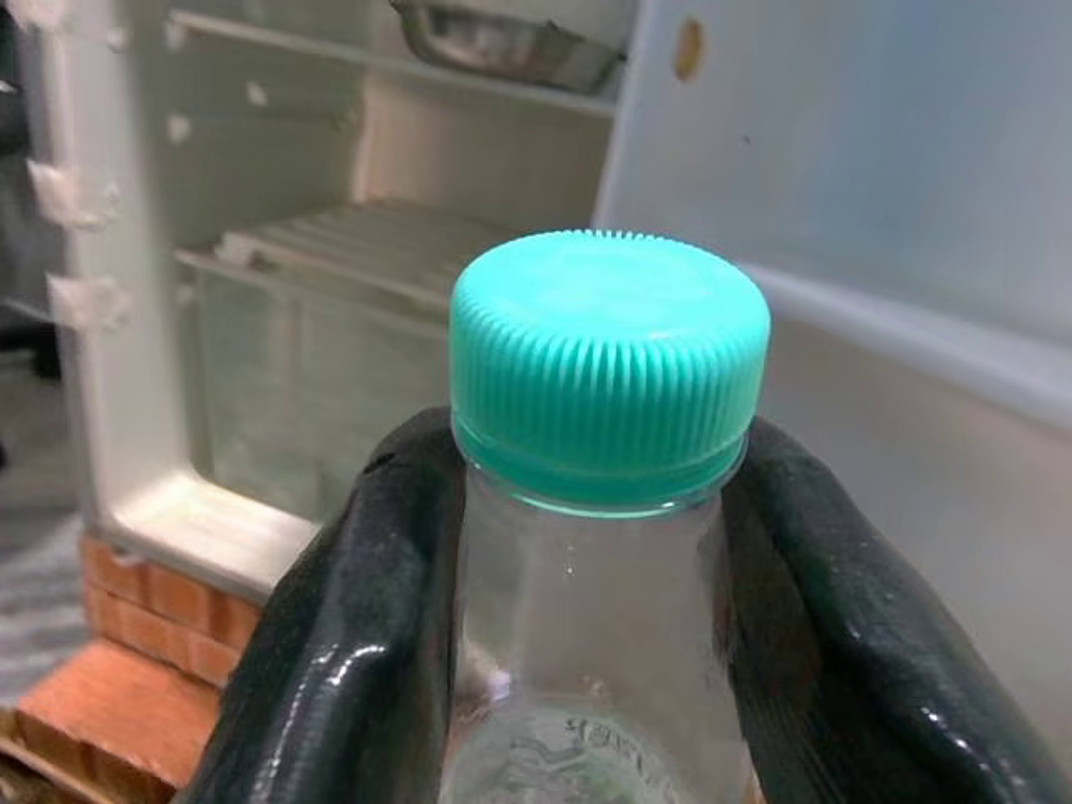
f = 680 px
Would a 2 inches slot accommodate the teal ribbed cap widthwise? True or false? Answer: True
